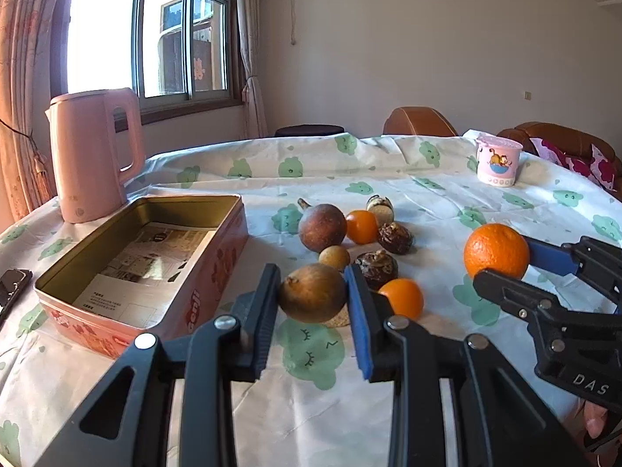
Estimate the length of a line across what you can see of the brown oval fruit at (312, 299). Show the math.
Actual span ≈ 2.5 cm
Endpoints: (312, 263), (312, 323)
Apparent span = 323 - 263 = 60 px
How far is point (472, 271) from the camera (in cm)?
13.7
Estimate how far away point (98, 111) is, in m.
0.315
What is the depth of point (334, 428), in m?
0.104
